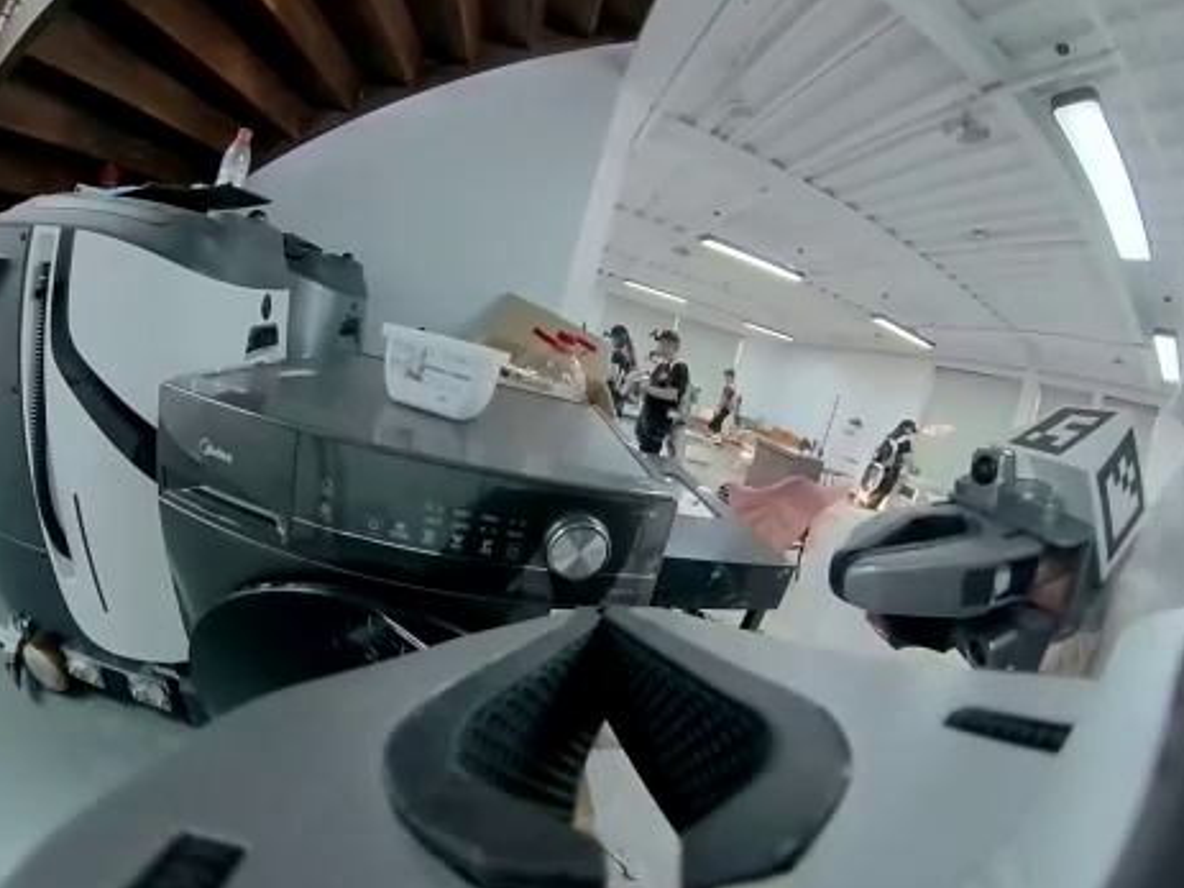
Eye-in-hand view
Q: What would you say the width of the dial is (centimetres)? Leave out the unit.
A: 7
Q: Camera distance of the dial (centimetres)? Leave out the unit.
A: 36
